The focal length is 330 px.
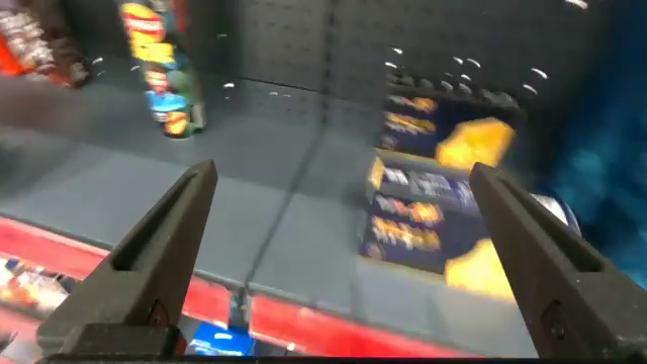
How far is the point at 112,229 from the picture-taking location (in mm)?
358

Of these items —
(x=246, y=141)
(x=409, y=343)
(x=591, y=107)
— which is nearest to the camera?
(x=409, y=343)

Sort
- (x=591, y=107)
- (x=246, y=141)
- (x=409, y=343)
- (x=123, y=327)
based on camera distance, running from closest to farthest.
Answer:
(x=123, y=327) < (x=409, y=343) < (x=591, y=107) < (x=246, y=141)

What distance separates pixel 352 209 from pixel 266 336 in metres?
0.164

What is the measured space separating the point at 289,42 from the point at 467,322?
0.389 meters

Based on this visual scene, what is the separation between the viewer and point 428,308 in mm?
309

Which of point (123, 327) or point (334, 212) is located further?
point (334, 212)

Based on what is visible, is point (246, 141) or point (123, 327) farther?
point (246, 141)

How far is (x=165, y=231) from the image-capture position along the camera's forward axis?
0.286 ft

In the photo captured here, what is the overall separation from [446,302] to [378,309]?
0.067 meters

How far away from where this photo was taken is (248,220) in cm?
37.4

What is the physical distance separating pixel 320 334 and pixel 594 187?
0.321 meters

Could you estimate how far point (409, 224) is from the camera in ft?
0.959

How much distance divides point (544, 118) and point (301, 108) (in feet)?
1.058

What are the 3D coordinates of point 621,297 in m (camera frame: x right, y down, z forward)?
(0.062, 0.024, 0.068)

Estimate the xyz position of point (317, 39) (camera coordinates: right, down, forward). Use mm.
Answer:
(-6, -185, 430)

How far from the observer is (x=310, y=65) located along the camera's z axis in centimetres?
45.5

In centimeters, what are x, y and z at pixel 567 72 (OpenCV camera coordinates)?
(27.8, -12.4, 37.2)

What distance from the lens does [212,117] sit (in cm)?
51.5

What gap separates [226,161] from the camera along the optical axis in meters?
0.445

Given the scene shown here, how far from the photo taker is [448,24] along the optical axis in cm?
37.6

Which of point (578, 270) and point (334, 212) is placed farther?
point (334, 212)

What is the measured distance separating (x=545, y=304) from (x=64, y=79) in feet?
2.309
